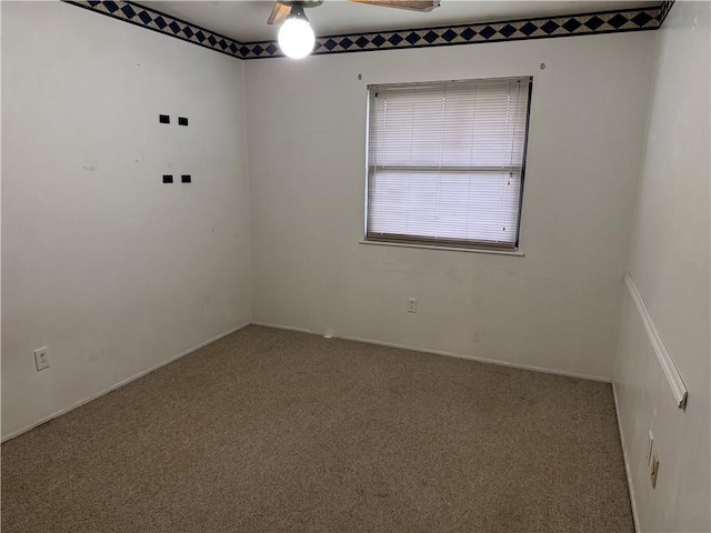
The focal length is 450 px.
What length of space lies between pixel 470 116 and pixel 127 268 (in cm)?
254

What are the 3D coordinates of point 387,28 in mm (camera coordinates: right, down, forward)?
(223, -1680, 3156)

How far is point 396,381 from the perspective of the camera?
121 inches

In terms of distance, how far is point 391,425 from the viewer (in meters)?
2.53

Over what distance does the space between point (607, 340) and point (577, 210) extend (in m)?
0.91

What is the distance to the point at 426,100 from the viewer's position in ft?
10.6

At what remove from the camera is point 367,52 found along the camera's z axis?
10.9 feet

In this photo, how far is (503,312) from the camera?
10.8ft

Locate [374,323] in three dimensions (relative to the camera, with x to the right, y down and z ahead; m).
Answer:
(0.16, 0.47, 3.70)

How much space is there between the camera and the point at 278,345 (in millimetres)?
3650

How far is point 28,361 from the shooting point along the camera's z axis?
239 centimetres

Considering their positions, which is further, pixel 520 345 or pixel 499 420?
pixel 520 345

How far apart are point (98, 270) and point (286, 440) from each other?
1526mm

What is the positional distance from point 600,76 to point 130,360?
3547 mm

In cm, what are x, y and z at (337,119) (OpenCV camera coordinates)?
(-14, -115, 349)

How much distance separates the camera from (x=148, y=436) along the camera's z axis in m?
2.39

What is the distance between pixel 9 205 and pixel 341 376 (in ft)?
7.01

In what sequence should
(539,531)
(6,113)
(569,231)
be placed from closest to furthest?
(539,531)
(6,113)
(569,231)

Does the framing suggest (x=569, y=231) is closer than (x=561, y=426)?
No

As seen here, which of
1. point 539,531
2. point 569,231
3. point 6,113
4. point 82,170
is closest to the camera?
point 539,531

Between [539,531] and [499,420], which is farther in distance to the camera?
[499,420]

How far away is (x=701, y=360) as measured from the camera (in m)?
1.21

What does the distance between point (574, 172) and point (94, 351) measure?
3254 millimetres
